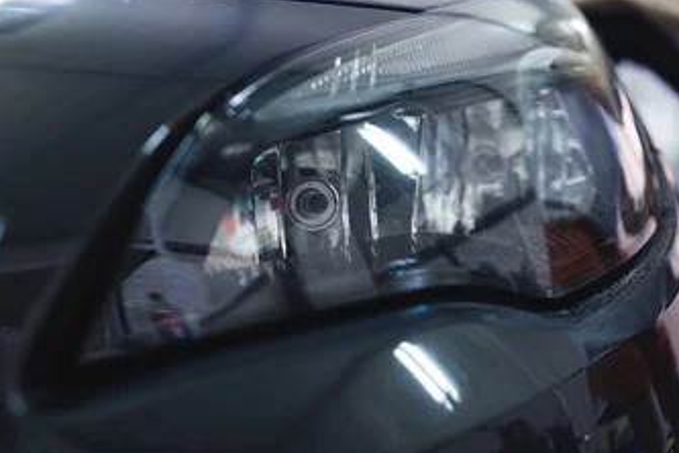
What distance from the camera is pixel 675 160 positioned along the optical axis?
5856 mm

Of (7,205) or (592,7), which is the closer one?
(7,205)

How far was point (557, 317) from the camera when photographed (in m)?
0.59

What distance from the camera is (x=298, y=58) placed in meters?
0.61

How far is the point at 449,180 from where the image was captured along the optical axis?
0.60 m

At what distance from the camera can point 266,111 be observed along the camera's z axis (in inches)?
22.7

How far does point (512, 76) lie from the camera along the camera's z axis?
25.6 inches

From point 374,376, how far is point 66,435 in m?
0.15

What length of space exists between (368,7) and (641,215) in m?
0.24

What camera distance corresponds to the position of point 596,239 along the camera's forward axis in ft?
2.11

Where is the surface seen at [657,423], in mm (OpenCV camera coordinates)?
(186, 115, 589)

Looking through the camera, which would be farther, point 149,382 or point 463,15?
point 463,15

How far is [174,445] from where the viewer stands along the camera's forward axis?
49 centimetres

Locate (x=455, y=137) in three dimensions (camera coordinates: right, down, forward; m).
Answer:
(0.07, -0.05, 0.61)

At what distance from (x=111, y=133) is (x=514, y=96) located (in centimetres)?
25

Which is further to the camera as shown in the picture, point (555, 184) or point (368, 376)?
point (555, 184)

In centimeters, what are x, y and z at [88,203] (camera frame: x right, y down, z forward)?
(-13, -1, 52)

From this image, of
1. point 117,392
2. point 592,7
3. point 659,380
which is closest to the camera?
point 117,392

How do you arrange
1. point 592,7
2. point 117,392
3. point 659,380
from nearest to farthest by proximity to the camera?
1. point 117,392
2. point 659,380
3. point 592,7

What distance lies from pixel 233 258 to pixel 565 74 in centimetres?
28

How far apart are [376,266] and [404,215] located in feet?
0.12

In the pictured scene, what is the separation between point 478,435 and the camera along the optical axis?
52cm

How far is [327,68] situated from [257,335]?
0.17m
